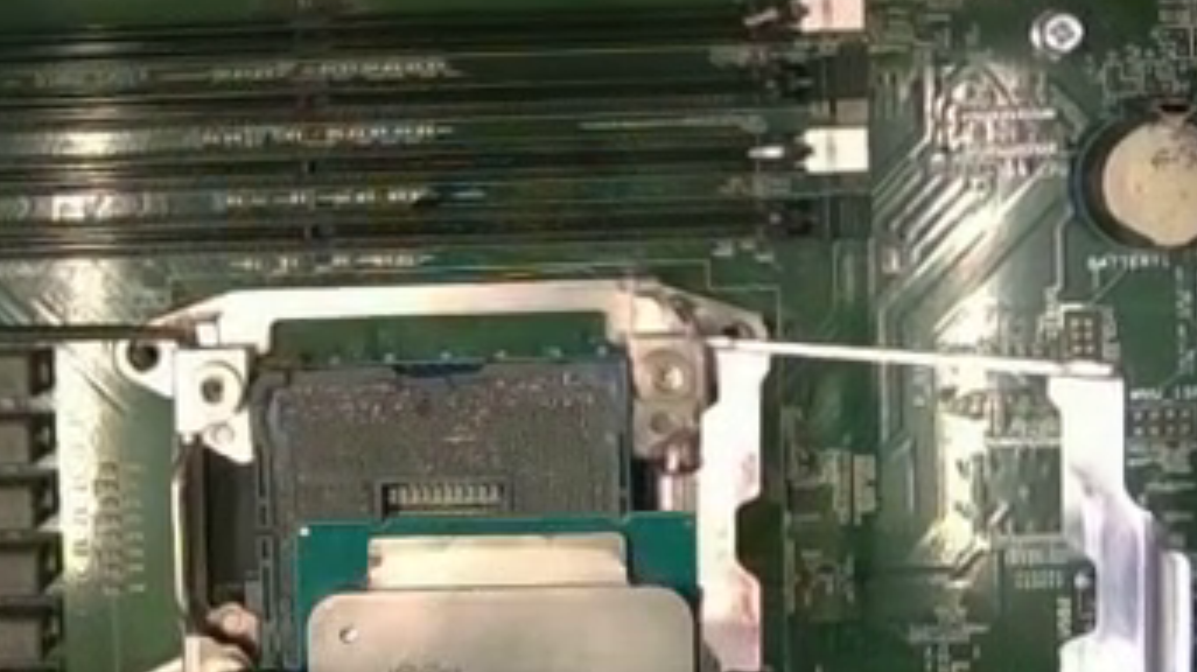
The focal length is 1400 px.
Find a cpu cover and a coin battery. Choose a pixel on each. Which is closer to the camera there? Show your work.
Cpu cover: at (1107, 596), depth: about 17.2 cm
Coin battery: at (1156, 180), depth: about 21.2 cm
Comparison: 17.2 < 21.2
Closer: cpu cover
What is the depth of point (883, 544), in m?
0.219
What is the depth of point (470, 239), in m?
0.219
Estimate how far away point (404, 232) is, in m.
0.219
